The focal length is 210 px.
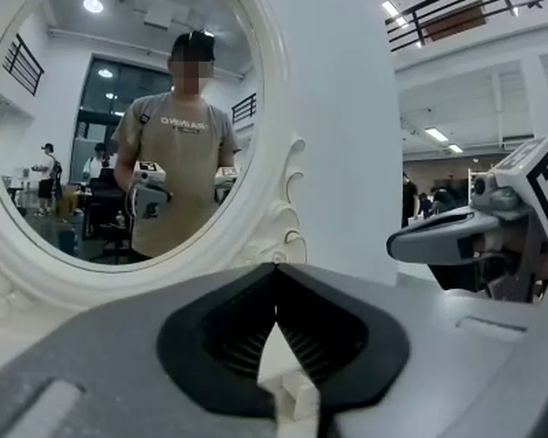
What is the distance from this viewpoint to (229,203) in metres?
0.330

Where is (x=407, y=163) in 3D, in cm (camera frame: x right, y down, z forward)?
(329.4, -121.0, 440.9)

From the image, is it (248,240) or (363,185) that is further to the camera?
(363,185)

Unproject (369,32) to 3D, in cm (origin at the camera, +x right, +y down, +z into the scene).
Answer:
(39.3, -71.8, 55.4)

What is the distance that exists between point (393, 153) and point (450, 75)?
7.951 ft

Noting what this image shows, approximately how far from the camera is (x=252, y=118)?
1.108ft

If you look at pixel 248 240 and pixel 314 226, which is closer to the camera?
pixel 248 240

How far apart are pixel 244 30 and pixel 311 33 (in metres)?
0.199

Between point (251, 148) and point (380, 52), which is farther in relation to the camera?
point (380, 52)

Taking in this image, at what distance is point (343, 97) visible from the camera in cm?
47.9

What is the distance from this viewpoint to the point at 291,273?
0.106m

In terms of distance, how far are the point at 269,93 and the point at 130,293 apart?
0.391 meters

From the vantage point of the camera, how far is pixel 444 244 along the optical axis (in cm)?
15.3

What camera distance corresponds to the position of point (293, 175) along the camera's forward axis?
0.381 meters

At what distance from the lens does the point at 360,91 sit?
1.749 feet

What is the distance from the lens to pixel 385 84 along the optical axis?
643 mm

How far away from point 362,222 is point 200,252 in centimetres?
47.0

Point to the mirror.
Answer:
(133,103)
